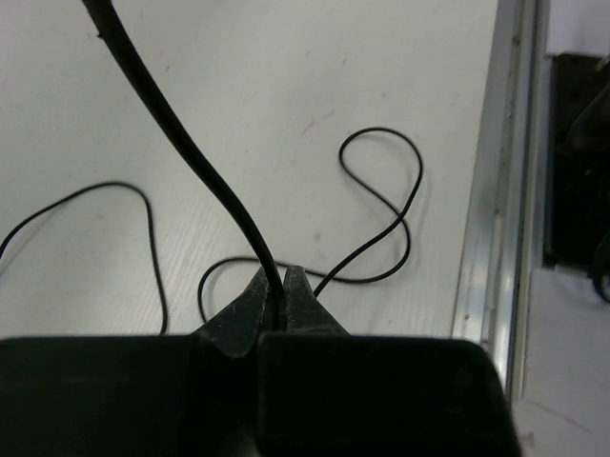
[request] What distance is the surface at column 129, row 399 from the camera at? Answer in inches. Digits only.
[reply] 1.2
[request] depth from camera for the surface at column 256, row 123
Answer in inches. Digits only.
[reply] 13.1
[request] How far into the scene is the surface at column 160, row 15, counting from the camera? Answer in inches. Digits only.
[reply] 15.7
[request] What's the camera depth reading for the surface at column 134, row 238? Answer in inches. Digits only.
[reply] 11.8
